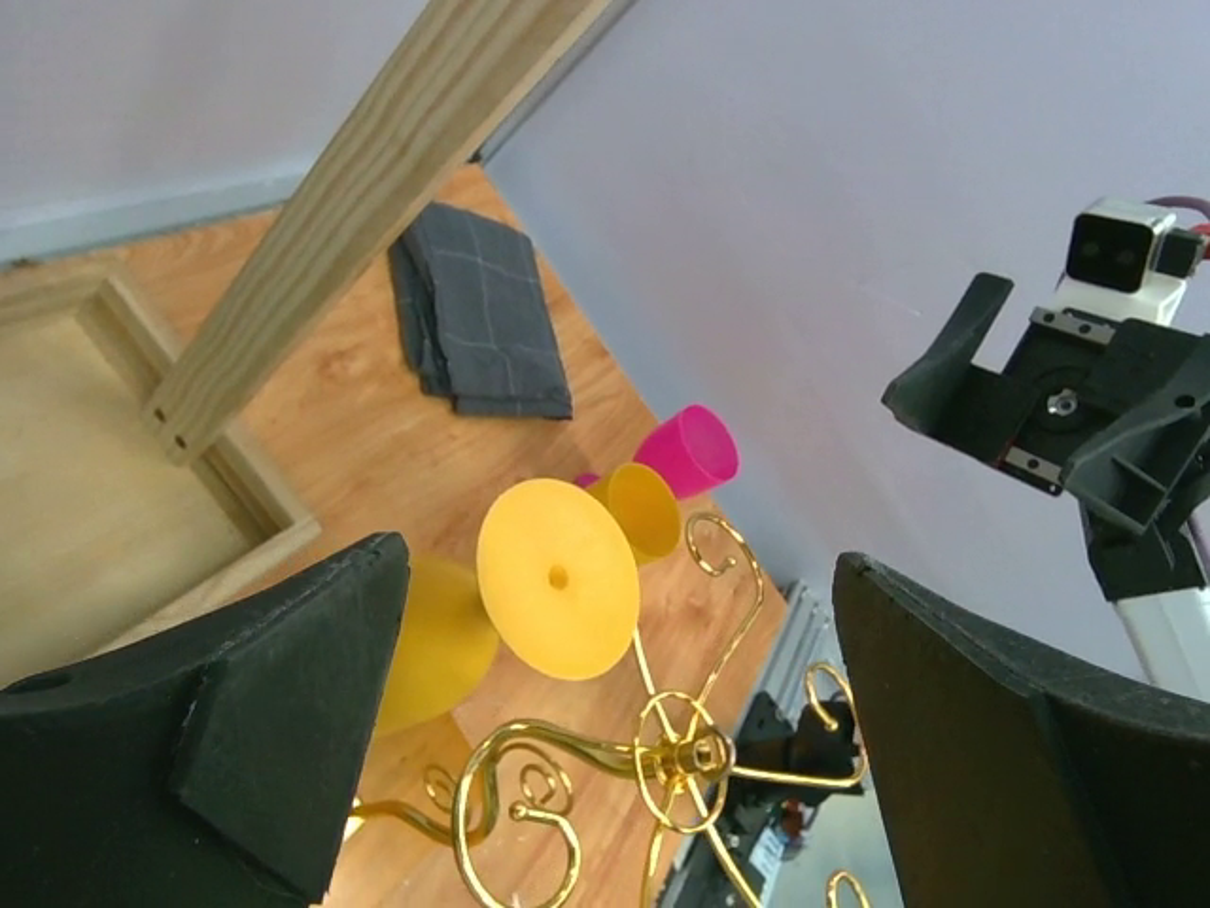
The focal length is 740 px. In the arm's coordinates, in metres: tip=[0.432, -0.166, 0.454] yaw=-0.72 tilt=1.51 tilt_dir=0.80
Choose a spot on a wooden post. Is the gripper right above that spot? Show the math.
Wooden post: pixel (467, 61)
Where the gripper would land: (124, 816)
Offset right in the image ≈ -0.040 m (measured in the arm's xy plane; from this camera angle, the point appears right of the landing spot)
Offset up in the image ≈ 0.219 m
Image right, in the arm's axes = (cos(yaw), sin(yaw)) = (cos(-0.72), sin(-0.72)) = (0.752, -0.659)
Image up, in the arm's axes = (-sin(yaw), cos(yaw)) = (0.659, 0.752)
Move = offset right × image right + offset up × image up = -0.040 × (0.752, -0.659) + 0.219 × (0.659, 0.752) = (0.114, 0.191) m
Goal = tip + move = (0.432, -0.166) + (0.114, 0.191) = (0.546, 0.025) m
Distance to move = √(0.114² + 0.191²) = 0.222 m
Lined up (within 0.02 m)? 0.222 ≥ 0.02, so no
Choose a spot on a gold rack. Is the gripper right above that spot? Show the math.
Gold rack: pixel (687, 761)
Where the gripper would land: (124, 816)
Offset right in the image ≈ 0.145 m
Offset up in the image ≈ 0.005 m
Image right, in the arm's axes = (cos(yaw), sin(yaw)) = (cos(-0.72), sin(-0.72)) = (0.752, -0.659)
Image up, in the arm's axes = (-sin(yaw), cos(yaw)) = (0.659, 0.752)
Move = offset right × image right + offset up × image up = 0.145 × (0.752, -0.659) + 0.005 × (0.659, 0.752) = (0.112, -0.092) m
Goal = tip + move = (0.432, -0.166) + (0.112, -0.092) = (0.544, -0.258) m
Distance to move = √(0.112² + (-0.092)²) = 0.145 m
Lined up (within 0.02 m)? 0.145 ≥ 0.02, so no
